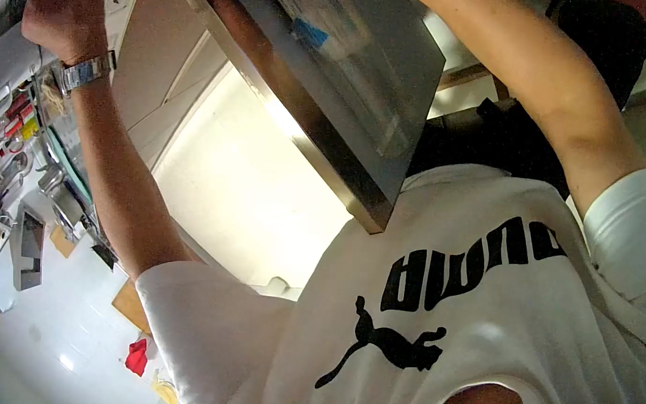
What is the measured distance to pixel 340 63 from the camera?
0.288 metres

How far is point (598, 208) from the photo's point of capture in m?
0.128

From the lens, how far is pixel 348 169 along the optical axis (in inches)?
11.08

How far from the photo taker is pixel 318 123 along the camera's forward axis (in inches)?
10.54

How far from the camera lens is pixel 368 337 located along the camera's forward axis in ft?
0.720

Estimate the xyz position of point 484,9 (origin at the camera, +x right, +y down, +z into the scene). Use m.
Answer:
(0.119, -0.149, 0.161)

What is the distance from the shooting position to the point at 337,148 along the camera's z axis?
0.911 ft

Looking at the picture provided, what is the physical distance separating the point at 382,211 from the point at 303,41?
0.200 meters

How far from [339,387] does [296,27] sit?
33.8 centimetres

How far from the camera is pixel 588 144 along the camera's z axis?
0.141 m

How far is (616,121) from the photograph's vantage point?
4.85 inches

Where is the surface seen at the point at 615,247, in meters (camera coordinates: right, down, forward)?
(0.184, 0.035, 0.112)

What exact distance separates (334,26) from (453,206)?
0.251 m

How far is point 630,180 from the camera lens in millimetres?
106

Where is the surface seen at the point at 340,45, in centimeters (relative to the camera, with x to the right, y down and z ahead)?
(1.4, -17.2, 28.7)
